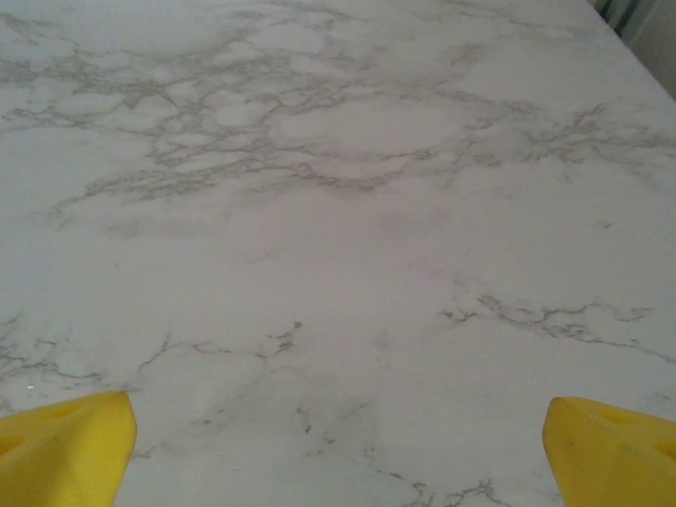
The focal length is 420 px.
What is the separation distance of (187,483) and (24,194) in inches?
6.71

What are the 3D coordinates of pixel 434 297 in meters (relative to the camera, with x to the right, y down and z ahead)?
(0.044, 0.018, 0.189)

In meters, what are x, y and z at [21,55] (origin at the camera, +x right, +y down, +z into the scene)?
(-0.218, -0.139, 0.284)

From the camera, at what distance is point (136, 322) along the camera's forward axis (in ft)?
0.573

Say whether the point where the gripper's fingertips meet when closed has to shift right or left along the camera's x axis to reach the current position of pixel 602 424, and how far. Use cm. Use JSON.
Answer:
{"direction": "right", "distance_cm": 4.8}

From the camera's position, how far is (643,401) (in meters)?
0.166

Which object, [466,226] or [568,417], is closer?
[568,417]

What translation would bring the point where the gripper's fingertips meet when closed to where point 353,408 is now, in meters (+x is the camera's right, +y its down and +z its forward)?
(0.005, 0.022, 0.066)

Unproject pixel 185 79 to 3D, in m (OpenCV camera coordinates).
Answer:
(-0.102, -0.119, 0.277)

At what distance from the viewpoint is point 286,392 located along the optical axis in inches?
6.34

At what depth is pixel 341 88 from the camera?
0.920 ft

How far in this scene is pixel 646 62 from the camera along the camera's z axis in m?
0.363

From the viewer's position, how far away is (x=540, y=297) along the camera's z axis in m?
0.192

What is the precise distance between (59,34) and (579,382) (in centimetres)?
39.5

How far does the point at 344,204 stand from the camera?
0.220m

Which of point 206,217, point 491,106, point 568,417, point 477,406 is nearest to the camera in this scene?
point 568,417

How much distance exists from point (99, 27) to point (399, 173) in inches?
10.21

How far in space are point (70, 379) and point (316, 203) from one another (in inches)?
5.25

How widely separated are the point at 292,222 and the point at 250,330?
0.201 ft

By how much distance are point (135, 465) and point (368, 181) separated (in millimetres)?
168

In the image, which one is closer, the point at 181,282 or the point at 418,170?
the point at 181,282

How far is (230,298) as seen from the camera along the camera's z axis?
0.603 feet

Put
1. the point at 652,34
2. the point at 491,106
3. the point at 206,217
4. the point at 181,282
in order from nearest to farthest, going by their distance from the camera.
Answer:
the point at 181,282 < the point at 206,217 < the point at 491,106 < the point at 652,34

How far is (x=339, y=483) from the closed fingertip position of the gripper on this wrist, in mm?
66

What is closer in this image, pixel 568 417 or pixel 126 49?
pixel 568 417

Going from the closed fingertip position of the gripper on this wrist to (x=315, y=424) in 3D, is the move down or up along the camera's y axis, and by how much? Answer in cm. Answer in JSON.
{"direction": "down", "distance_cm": 2.6}

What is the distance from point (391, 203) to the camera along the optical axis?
221 mm
